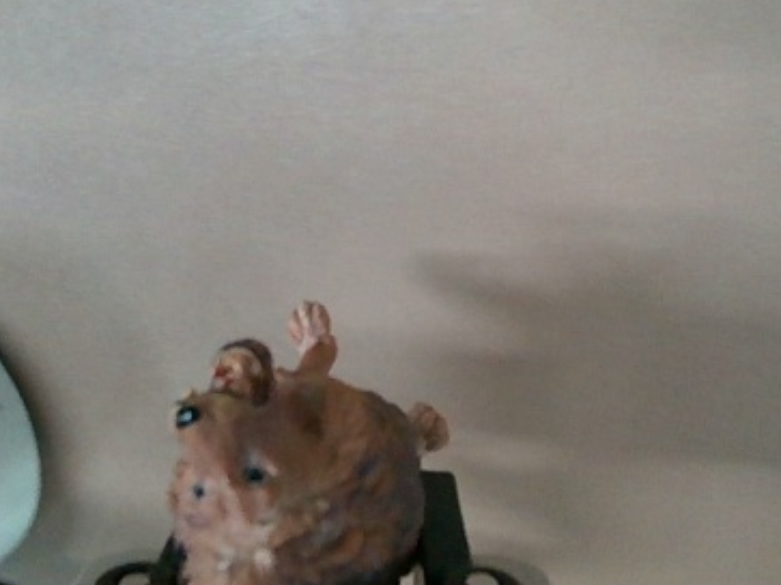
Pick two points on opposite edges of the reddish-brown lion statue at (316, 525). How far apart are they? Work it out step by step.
Actual size ≈ 3.5 cm
Endpoints: (171, 514), (419, 534)
Size in the image = sqrt((419 - 171)^2 + (534 - 514)^2) = 249 px
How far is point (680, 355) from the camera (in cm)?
19.1
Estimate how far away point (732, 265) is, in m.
0.18
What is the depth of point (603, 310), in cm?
19.4
